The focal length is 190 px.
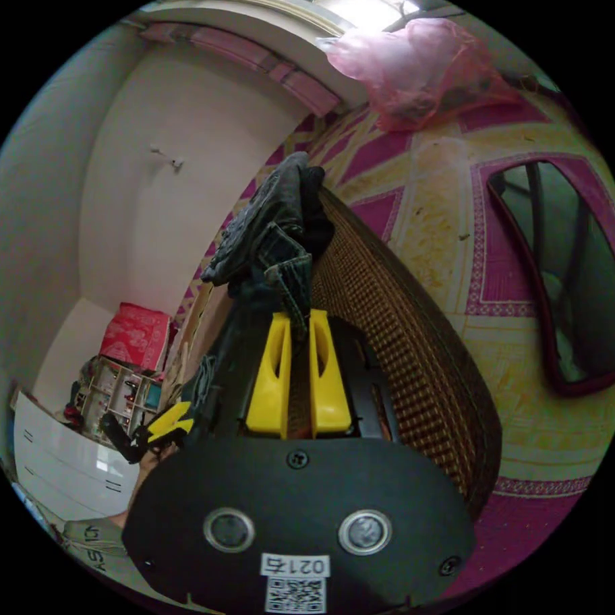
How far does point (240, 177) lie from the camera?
1806 millimetres

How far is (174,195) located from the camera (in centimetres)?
178.5

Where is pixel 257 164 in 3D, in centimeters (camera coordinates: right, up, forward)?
(-54.2, 160.5, 172.5)

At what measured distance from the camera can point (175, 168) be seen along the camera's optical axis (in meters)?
1.55

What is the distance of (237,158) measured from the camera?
5.402 ft

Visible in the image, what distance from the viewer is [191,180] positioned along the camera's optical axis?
1712mm

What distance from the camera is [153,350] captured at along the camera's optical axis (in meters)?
2.63

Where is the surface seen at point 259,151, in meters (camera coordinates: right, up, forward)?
(-0.505, 1.711, 1.623)

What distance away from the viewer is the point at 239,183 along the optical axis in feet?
6.09

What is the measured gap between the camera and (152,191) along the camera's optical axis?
163.7 cm

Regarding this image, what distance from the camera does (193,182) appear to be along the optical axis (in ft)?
5.70
